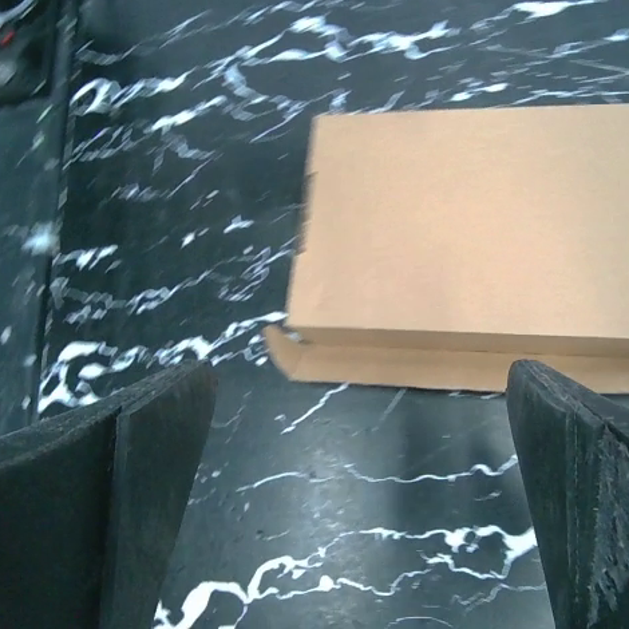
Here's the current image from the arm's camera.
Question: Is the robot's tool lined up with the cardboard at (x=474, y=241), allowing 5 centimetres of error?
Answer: no

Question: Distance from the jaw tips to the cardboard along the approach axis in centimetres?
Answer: 11.7

